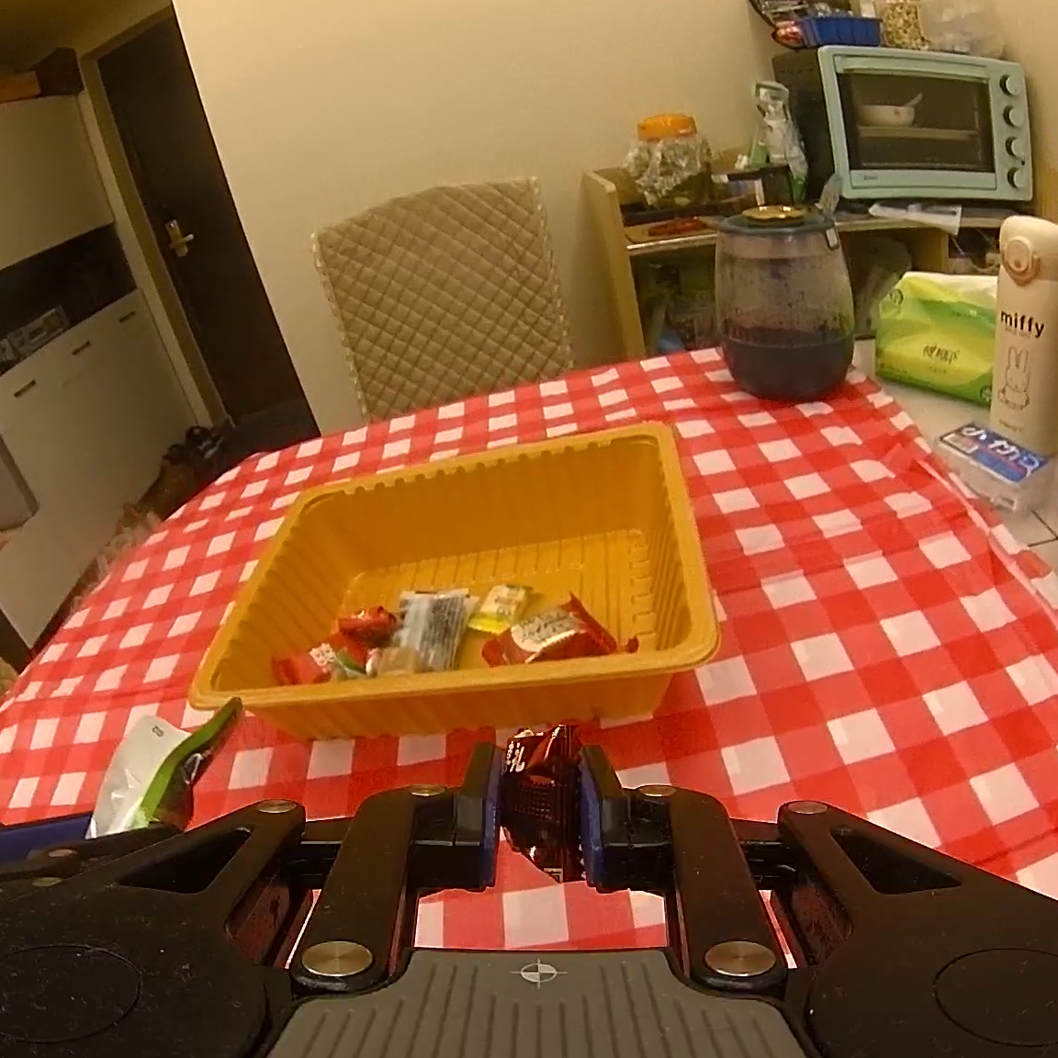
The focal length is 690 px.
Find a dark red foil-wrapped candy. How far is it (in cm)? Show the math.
Position in the image: (535, 788)
Edge pixels: (540, 730), (543, 871)
Size in pixels = √((543 - 540)² + (871 - 730)²) = 141 px
Physical size ≈ 2.7 cm
Depth = focal length · physical size / size in pixels = 690 · 2.7 / 141 = 13.2 cm
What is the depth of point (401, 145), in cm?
116.7
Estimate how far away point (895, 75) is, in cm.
82.4
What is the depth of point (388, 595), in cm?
47.1
